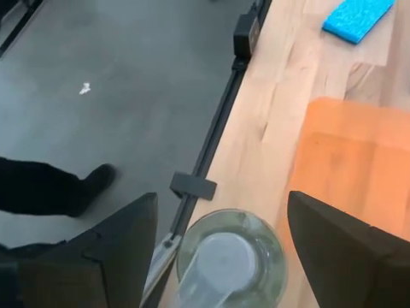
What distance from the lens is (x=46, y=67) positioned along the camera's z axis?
178.2 cm

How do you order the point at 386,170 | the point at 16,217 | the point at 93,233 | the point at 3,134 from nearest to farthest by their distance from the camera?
1. the point at 93,233
2. the point at 386,170
3. the point at 16,217
4. the point at 3,134

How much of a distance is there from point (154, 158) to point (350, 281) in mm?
1351

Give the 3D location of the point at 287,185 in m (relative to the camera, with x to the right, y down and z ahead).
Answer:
(0.107, 0.041, 0.364)

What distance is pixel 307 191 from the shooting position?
14.02 inches

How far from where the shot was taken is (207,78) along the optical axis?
153.8 cm

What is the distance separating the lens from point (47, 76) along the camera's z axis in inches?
68.66

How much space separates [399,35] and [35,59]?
6.771 ft

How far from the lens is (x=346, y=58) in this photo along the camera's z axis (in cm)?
42.8

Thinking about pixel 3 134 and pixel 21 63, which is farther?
pixel 21 63

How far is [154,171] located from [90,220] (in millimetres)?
385

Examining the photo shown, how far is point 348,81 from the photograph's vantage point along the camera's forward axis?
41.1 cm

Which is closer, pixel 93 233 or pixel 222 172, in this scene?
pixel 93 233

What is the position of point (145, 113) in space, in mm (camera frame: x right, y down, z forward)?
(-326, -222, 1508)

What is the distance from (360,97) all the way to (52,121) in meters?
1.64

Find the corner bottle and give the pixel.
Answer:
[226, 256]

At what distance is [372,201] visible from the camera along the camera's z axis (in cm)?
34.0

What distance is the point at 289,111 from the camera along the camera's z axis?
40.7cm
